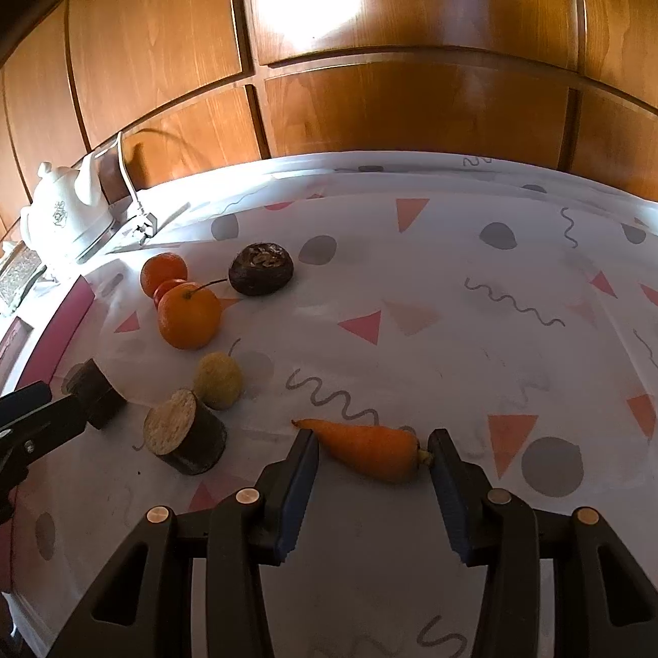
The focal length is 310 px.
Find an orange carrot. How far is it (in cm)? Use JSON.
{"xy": [367, 449], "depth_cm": 11.1}
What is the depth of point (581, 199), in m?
0.265
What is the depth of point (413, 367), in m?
0.151
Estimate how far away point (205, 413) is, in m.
0.117
